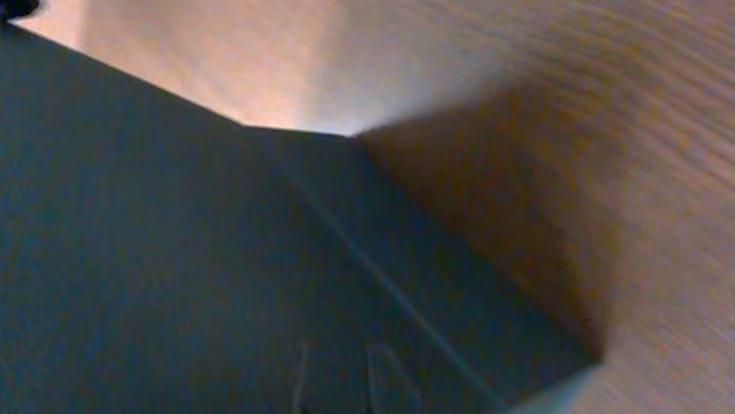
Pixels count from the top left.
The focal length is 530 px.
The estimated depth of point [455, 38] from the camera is 11.4 in.
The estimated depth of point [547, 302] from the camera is 10.2 in.
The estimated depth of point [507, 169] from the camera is 10.7 in.
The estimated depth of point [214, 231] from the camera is 7.1 in.
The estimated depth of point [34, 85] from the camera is 7.3 in.
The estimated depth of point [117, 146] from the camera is 7.3 in.
